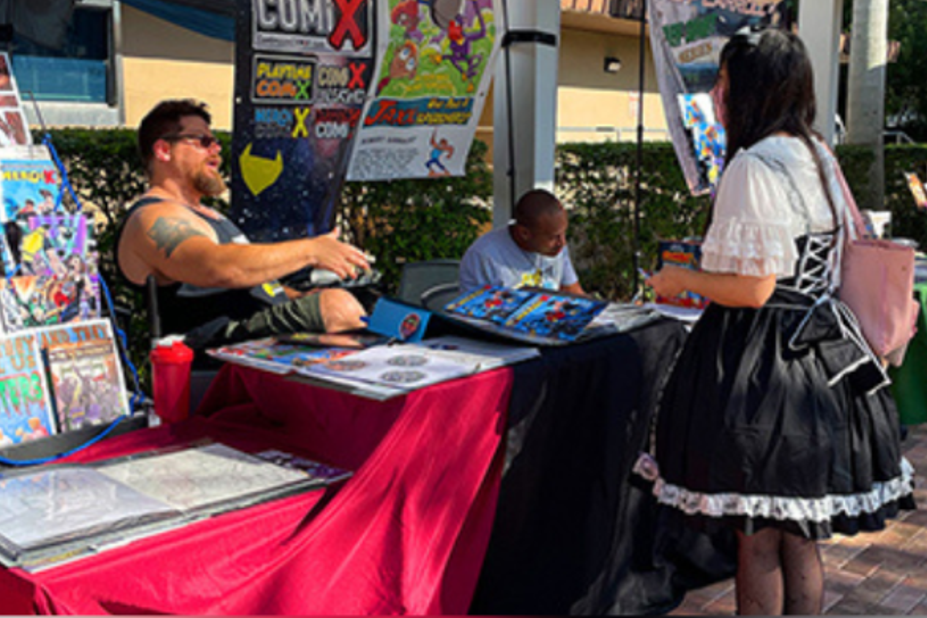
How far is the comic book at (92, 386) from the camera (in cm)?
283.0
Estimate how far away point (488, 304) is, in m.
2.871
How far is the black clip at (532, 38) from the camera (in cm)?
518.0
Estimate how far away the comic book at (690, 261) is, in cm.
431.2
